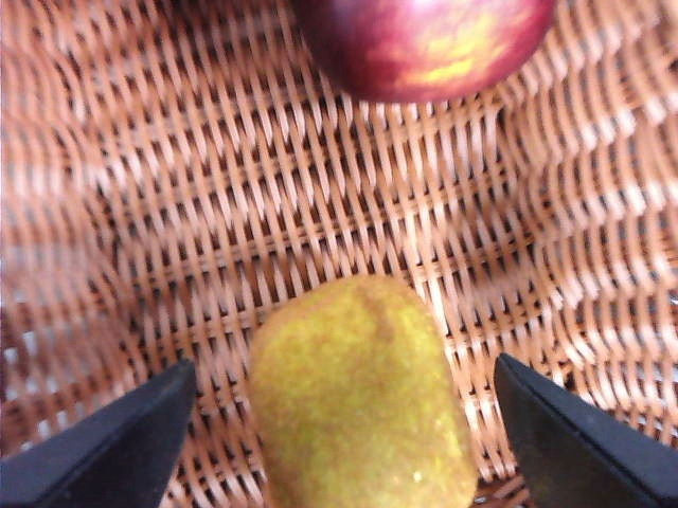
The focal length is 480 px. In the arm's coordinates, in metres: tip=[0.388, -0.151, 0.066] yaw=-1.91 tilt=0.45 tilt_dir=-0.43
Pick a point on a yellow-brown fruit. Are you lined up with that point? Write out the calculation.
Yellow-brown fruit: at (360, 414)
Where the gripper would land: (350, 370)
Error right in the image ≈ 0.001 m
Error up in the image ≈ -0.007 m
Image right, in the arm's axes = (cos(yaw), sin(yaw)) = (cos(-1.91), sin(-1.91)) = (-0.333, -0.943)
Image up, in the arm's axes = (-sin(yaw), cos(yaw)) = (0.943, -0.333)
Move = error right × image right + error up × image up = 0.001 × (-0.333, -0.943) + (-0.007) × (0.943, -0.333) = (-0.007, 0.001) m
Target = tip + move = (0.388, -0.151) + (-0.007, 0.001) = (0.381, -0.150) m
Length of the move = √((-0.007)² + 0.001²) = 0.007 m
Lined up (within 0.02 m)? 0.007 < 0.02, so yes
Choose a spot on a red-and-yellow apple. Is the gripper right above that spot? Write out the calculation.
Red-and-yellow apple: at (424, 36)
Where the gripper would land: (350, 370)
Error right in the image ≈ 0.014 m
Error up in the image ≈ 0.076 m
Image right, in the arm's axes = (cos(yaw), sin(yaw)) = (cos(-1.91), sin(-1.91)) = (-0.333, -0.943)
Image up, in the arm's axes = (-sin(yaw), cos(yaw)) = (0.943, -0.333)
Move = error right × image right + error up × image up = 0.014 × (-0.333, -0.943) + 0.076 × (0.943, -0.333) = (0.067, -0.039) m
Target = tip + move = (0.388, -0.151) + (0.067, -0.039) = (0.455, -0.190) m
Length of the move = √(0.067² + (-0.039)²) = 0.078 m
Lined up (within 0.02 m)? 0.078 ≥ 0.02, so no
